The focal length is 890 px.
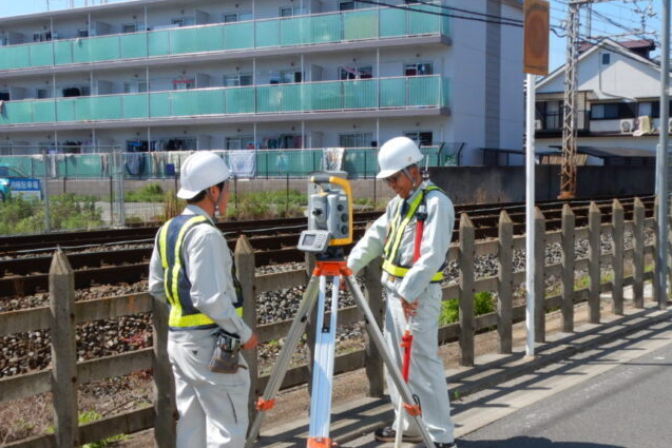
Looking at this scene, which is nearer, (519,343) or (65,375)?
(65,375)

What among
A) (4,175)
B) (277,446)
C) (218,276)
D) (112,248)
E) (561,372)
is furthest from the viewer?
(4,175)

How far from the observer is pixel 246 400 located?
4.70m

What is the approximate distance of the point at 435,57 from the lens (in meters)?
37.2

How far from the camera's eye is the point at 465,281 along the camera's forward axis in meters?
8.33

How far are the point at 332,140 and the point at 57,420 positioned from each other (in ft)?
115

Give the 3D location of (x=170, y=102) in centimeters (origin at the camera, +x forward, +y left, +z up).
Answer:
(4036, 746, 544)

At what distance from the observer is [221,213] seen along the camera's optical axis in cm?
487

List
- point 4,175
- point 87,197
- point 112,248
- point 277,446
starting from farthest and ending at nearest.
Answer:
point 4,175 → point 87,197 → point 112,248 → point 277,446

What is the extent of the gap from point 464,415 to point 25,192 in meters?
21.2

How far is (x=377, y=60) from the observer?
1492 inches

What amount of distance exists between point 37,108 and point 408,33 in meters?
19.2

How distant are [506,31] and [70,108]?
20830 mm

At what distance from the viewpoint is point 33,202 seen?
80.7 ft

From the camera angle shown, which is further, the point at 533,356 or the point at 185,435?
the point at 533,356

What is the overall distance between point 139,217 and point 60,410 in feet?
77.9

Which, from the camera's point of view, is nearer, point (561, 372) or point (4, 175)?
point (561, 372)

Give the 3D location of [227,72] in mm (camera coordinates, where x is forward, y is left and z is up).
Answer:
(42436, 5134, 7150)

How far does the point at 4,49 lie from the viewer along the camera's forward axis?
146 ft

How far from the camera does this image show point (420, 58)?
3758 cm

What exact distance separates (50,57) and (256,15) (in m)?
10.6

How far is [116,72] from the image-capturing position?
4408 centimetres

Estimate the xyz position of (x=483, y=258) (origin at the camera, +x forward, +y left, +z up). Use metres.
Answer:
(17.26, -2.85, -0.68)
